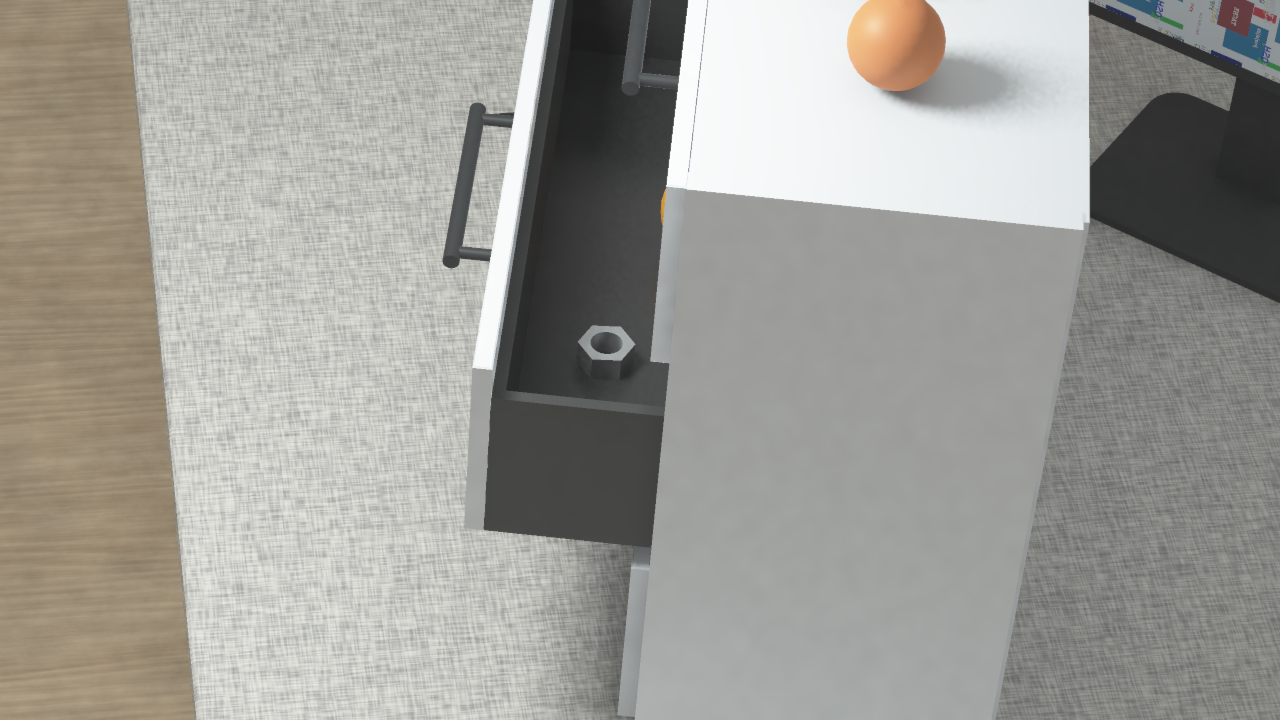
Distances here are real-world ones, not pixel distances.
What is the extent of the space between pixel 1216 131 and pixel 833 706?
742mm

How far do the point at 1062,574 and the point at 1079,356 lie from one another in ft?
0.726

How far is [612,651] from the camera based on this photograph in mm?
2599

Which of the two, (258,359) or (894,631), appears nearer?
(894,631)

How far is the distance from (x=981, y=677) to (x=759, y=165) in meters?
0.407

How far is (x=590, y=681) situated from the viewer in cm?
257.8

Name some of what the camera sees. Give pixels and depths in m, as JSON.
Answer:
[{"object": "ball", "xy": [896, 43], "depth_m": 2.243}]

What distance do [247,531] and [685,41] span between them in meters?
0.531

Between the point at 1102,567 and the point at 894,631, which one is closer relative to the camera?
the point at 894,631

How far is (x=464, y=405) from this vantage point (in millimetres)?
2761

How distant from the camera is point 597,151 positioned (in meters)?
2.704

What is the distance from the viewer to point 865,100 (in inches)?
89.55

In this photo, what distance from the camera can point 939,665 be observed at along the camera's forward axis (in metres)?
2.447

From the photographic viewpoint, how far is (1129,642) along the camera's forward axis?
2.636 meters

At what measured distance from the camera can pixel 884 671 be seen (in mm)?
2455

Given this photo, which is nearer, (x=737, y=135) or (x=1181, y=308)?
(x=737, y=135)

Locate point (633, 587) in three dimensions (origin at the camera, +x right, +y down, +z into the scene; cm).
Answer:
(-0.4, 14.1, 245.5)

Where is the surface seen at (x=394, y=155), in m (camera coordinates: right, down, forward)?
(-0.183, -0.152, 2.955)
